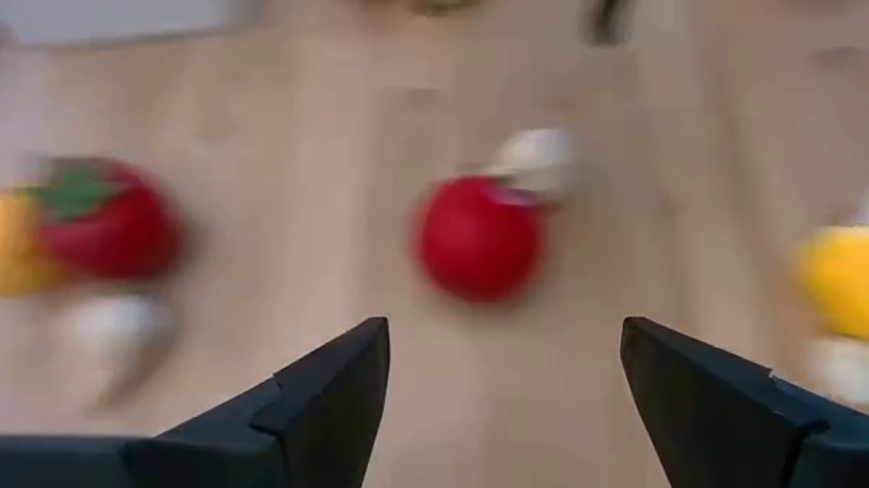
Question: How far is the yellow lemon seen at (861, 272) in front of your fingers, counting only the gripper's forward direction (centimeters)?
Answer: About 12.7 centimeters.

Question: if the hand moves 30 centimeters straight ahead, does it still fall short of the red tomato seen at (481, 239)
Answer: No.

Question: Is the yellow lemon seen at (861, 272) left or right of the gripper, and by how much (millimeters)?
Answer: Right 193 millimeters.

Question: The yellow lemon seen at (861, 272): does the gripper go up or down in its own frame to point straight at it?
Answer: Down.

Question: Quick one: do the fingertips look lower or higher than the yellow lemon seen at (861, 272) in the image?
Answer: Lower.

